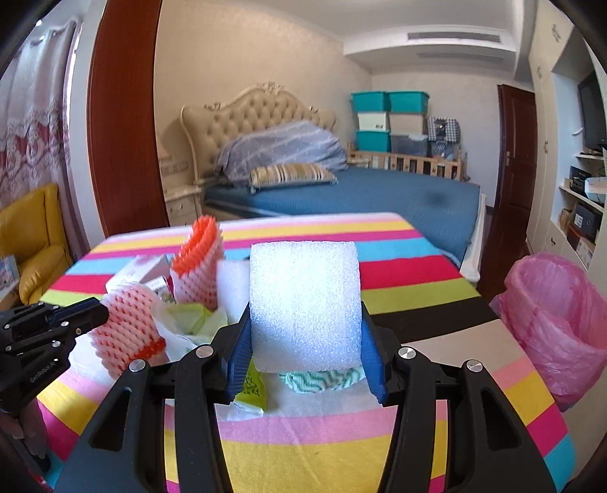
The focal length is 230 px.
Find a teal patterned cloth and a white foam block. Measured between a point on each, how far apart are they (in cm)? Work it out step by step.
Teal patterned cloth: pixel (323, 379), depth ~ 14.3 cm
White foam block: pixel (304, 296), depth ~ 11.2 cm
Gap across the image ~ 6.7 cm
Depth gap = 14.3 - 11.2 = 3.1 cm
Total distance = sqrt(gap across the image**2 + depth gap**2) = sqrt(6.7**2 + 3.1**2) = 7.4 cm
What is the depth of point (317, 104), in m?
2.709
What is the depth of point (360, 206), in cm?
103.6
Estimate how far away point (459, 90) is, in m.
2.463
